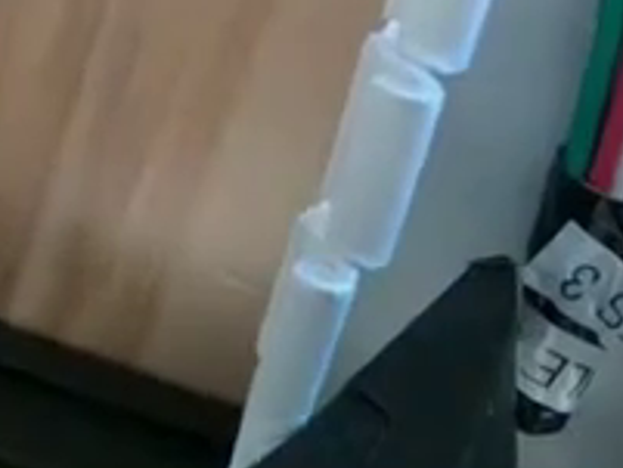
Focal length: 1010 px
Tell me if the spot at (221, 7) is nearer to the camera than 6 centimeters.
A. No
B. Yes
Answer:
A
